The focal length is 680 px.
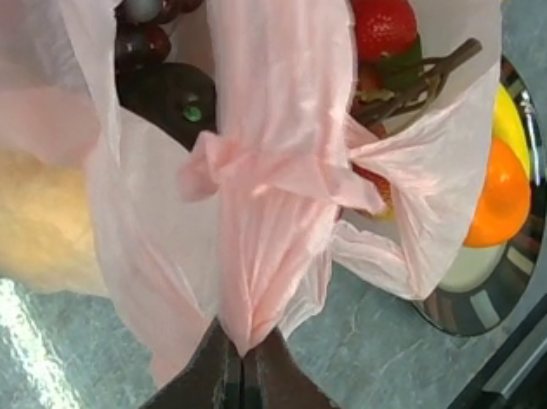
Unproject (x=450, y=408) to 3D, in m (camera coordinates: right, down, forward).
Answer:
(0.142, 0.164, 0.541)

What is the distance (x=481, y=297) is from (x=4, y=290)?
0.367 m

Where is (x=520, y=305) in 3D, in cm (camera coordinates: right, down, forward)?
(22.1, 9.1, 61.3)

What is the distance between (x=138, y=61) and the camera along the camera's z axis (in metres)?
0.304

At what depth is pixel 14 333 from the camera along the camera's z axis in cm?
30.6

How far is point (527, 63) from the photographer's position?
2.034 ft

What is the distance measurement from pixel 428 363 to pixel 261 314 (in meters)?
0.424

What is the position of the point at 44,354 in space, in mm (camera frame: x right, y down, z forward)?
(-109, 71, 315)

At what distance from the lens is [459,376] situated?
21.56 inches

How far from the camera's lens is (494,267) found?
1.809ft

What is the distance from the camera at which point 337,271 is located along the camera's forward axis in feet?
1.481

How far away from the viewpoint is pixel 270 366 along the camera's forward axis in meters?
0.108

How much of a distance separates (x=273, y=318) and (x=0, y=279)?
217 mm

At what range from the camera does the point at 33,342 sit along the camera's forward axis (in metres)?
0.312

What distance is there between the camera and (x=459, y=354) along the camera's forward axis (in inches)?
21.55
